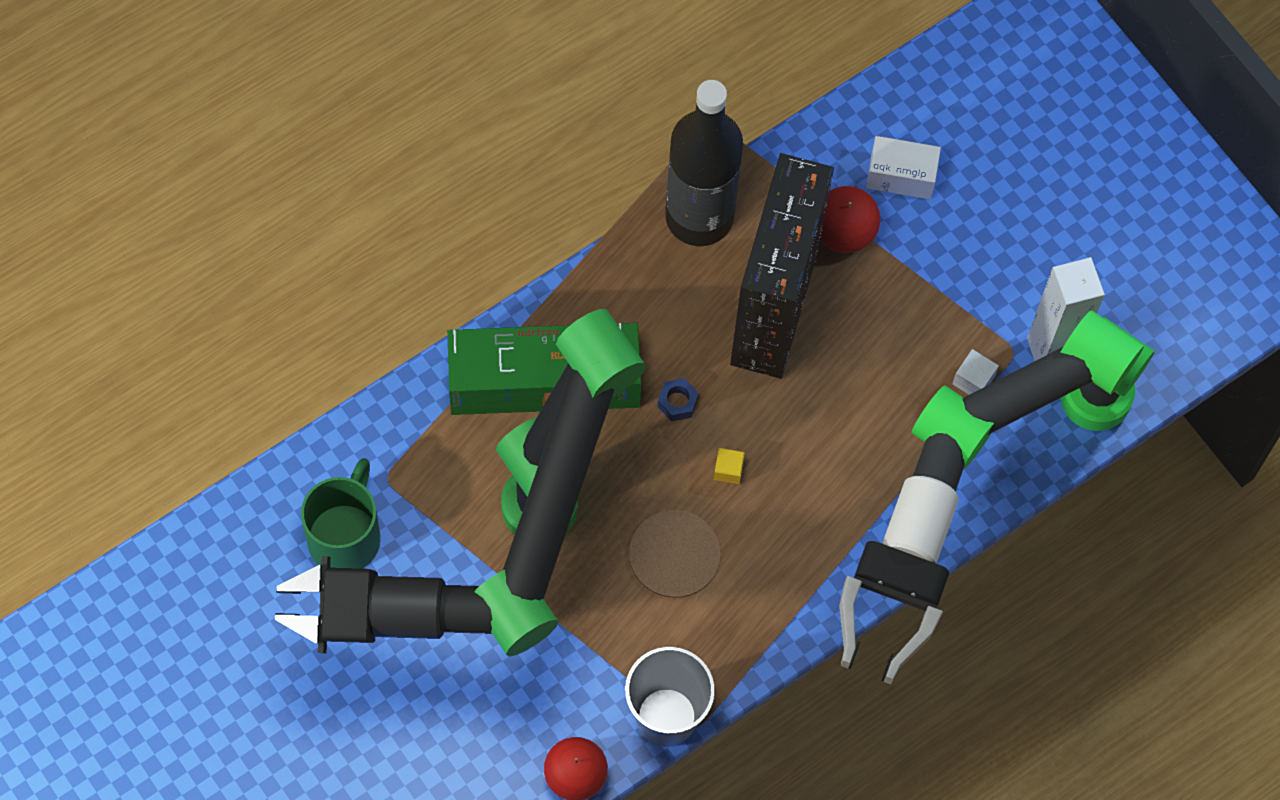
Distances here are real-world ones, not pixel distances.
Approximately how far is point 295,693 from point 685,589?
0.421 m

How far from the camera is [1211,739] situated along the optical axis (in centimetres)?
395.4

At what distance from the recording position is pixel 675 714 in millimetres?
3314

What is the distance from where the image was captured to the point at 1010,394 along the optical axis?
10.411ft

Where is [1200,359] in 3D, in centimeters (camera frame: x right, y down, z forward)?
(60.9, -4.4, 347.6)

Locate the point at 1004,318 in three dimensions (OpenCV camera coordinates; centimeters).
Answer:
(39.7, -8.9, 348.7)

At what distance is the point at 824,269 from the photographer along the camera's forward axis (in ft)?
11.485

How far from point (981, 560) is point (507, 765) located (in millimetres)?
942

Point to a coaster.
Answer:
[674, 553]

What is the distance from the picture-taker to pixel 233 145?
13.808 ft

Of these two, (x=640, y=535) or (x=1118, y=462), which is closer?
(x=640, y=535)

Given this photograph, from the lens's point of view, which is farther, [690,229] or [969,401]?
[690,229]

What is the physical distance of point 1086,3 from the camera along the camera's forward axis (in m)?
3.627

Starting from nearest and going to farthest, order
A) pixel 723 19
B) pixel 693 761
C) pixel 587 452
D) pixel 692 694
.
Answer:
pixel 587 452 < pixel 692 694 < pixel 693 761 < pixel 723 19

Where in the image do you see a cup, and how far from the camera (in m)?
[669, 694], 3.322 m

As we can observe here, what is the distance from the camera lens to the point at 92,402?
407.6cm

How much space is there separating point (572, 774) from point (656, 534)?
292 millimetres

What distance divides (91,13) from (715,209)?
1.219 metres

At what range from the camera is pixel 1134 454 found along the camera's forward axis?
4.085 metres
